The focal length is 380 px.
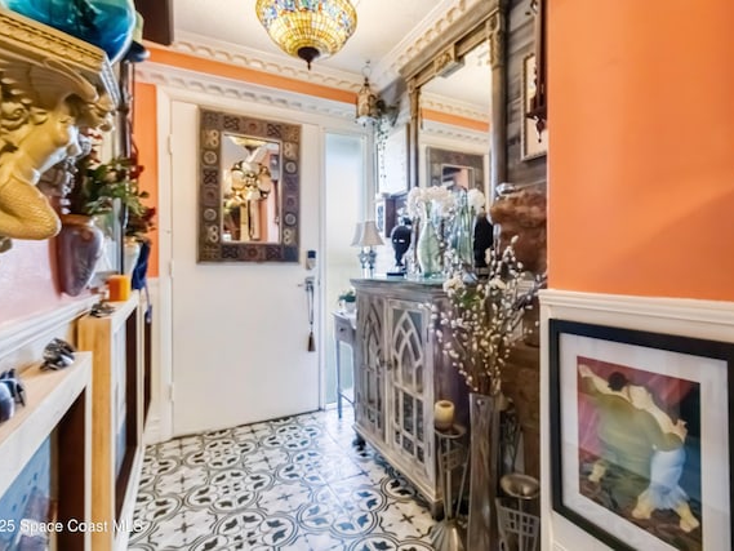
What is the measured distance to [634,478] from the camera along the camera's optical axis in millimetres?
784

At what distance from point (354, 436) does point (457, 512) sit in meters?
1.18

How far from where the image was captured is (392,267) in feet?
9.34

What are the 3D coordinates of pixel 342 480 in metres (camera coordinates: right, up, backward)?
(-0.14, -1.17, -2.17)

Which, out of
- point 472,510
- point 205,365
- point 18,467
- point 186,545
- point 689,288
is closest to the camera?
point 18,467

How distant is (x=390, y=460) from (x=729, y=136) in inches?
76.7

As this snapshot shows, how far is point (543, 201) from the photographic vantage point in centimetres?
139

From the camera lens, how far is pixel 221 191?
2828 mm

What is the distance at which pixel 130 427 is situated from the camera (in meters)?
1.34

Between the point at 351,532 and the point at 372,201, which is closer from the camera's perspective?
the point at 351,532

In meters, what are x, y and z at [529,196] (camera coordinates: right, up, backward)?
(0.61, 0.30, -1.40)

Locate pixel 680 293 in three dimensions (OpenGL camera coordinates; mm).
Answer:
(621, -35, -728)

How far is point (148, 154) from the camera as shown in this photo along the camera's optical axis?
263 centimetres

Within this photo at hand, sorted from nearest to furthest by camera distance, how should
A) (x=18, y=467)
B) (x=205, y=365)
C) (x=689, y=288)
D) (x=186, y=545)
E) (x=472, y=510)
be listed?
(x=18, y=467), (x=689, y=288), (x=472, y=510), (x=186, y=545), (x=205, y=365)

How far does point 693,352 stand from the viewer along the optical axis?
2.22ft

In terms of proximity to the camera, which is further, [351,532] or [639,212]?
[351,532]

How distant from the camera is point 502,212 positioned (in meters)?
1.44

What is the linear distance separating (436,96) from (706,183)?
80.4 inches

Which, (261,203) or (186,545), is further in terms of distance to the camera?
(261,203)

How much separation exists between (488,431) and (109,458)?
1.12 m

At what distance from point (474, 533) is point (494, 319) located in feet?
2.60

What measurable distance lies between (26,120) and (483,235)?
5.38ft

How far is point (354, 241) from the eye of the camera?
280cm
